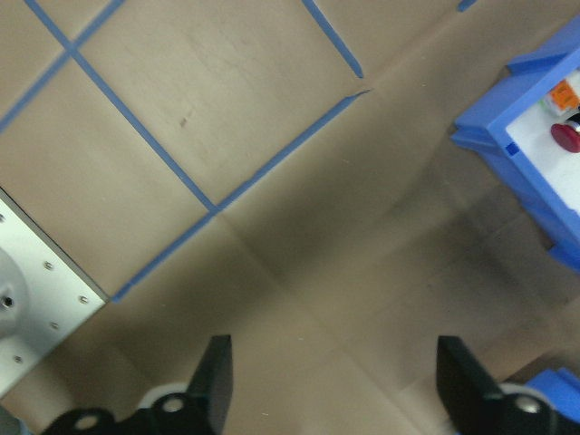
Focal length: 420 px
Check if the point at (x=528, y=65) is closer to camera than the point at (x=43, y=150).
yes
How far off is the point at (x=269, y=116) from the point at (x=352, y=368) in cm?
My estimate is 34.8 cm.
Estimate the distance that separates the point at (x=267, y=20) and the point at (x=342, y=368). (in cm)
It comes to 44.4 cm.
please estimate depth for the point at (x=269, y=116)
(in cm)
I'd estimate 48.9 cm.
